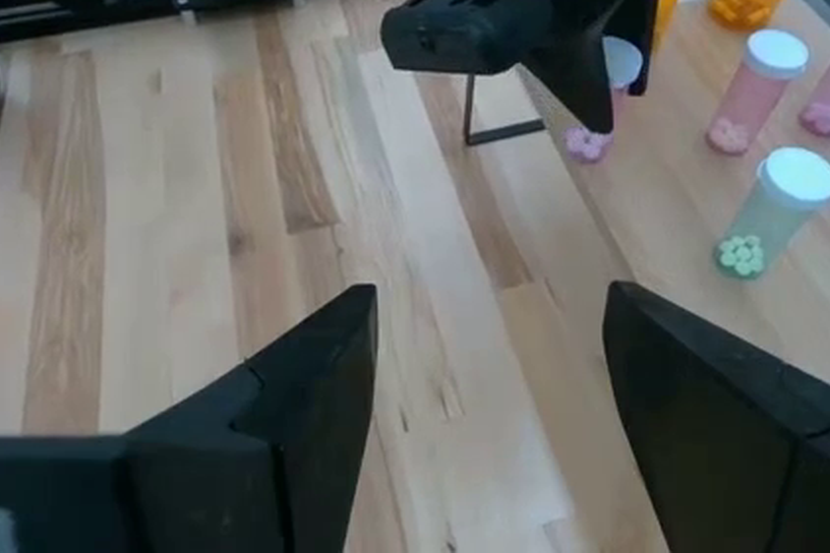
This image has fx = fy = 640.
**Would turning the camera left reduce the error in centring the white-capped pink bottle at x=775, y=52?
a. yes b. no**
b

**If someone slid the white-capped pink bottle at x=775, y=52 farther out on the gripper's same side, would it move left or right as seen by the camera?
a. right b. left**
a

